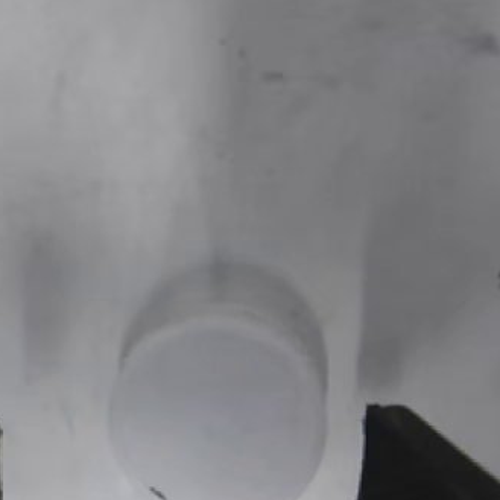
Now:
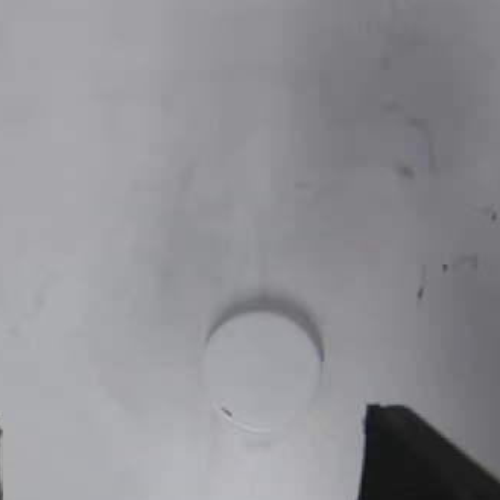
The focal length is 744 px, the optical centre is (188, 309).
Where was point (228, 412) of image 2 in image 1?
[160, 494]
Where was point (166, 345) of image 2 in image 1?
[47, 374]
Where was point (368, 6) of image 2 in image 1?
out of view
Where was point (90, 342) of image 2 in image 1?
out of view
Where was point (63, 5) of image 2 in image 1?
out of view
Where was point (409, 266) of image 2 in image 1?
[486, 222]
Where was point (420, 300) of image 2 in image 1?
out of view
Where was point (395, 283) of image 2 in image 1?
[459, 254]
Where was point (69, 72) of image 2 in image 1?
out of view
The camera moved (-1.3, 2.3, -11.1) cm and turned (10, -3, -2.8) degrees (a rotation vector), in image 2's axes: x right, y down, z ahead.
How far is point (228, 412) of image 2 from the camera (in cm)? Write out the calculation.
Match in image 1: (160, 494)
Lens distortion: small
With the camera's turn undone = (160, 494) rotated by (-10, 3, 2.8) degrees = (186, 639)
Parallax in y = 639 - 412 = 227 px
Pixels from centre = 639 - 309 = 330 px
Depth = (focal length * move down - pixels from centre * move ahead) / parallax = (744 * 2.3 - 330 * (-11.1)) / 227 = (1711.2 - (-3663)) / 227 = 5374.2 / 227 = 23.7 cm
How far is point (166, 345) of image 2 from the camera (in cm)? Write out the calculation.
Match in image 1: (47, 374)
Lens distortion: small
With the camera's turn undone = (47, 374) rotated by (-10, 3, 2.8) degrees = (77, 501)
Parallax in y = 501 - 345 = 156 px
Pixels from centre = 501 - 309 = 192 px
Depth = (focal length * move down - pixels from centre * move ahead) / parallax = (744 * 2.3 - 192 * (-11.1)) / 156 = (1711.2 - (-2131.2)) / 156 = 3842.4 / 156 = 24.6 cm
